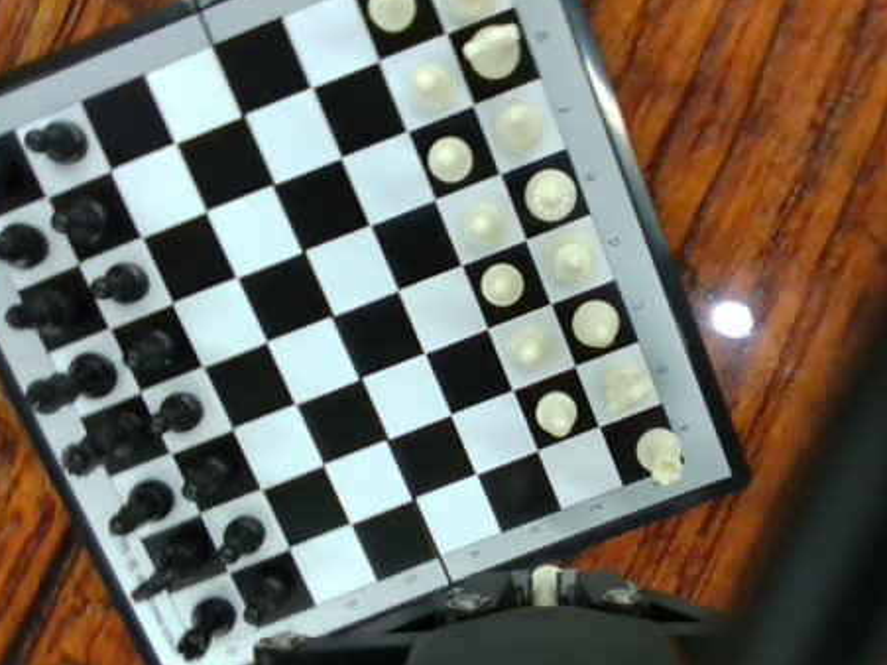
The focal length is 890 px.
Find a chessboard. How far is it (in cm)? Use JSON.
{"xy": [288, 217], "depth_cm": 28.5}
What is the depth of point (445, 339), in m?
0.29
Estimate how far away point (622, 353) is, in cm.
29.6
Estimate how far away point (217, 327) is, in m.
0.29
